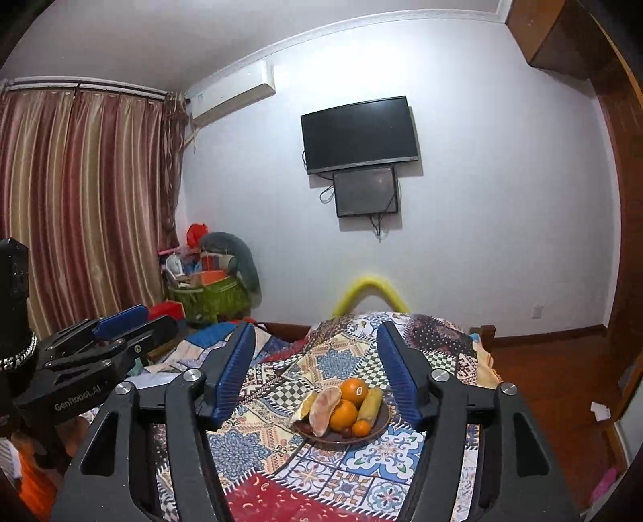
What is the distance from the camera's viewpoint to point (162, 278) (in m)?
1.838

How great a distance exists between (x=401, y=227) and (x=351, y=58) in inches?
50.96

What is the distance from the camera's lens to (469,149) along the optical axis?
119.3 centimetres

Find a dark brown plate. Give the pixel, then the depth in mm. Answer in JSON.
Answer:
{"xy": [385, 413], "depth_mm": 422}

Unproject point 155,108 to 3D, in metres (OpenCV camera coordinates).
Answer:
(-1.557, -1.548, 1.689)

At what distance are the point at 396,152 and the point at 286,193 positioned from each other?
2.726ft

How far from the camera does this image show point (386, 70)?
1253 mm

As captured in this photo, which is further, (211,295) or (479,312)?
(211,295)

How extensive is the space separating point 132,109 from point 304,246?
202.1 cm

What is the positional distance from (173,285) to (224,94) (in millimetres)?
1646

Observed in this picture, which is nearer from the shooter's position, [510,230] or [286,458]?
[286,458]

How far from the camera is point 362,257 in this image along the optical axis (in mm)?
1636

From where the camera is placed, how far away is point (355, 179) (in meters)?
1.458

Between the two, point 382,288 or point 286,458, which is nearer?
point 286,458

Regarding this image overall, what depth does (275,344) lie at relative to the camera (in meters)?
1.175

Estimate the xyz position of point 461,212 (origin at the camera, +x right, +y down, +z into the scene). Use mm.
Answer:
(904, -331, 1314)

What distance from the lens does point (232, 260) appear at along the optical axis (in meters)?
1.835

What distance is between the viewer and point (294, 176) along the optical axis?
1695 millimetres
